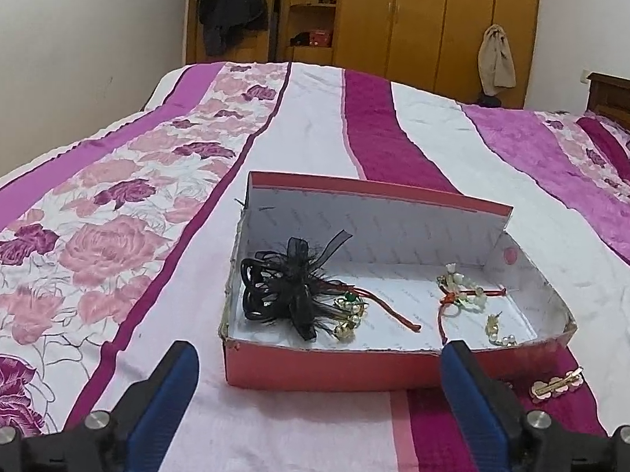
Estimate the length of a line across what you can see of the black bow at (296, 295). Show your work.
Physical span ≈ 7.2 cm
Edge pixels: (296, 238), (296, 329)
Span in pixels = 329 - 238 = 91 px
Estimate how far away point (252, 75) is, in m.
1.123
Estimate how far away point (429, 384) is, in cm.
22.2
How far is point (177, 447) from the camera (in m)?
0.170
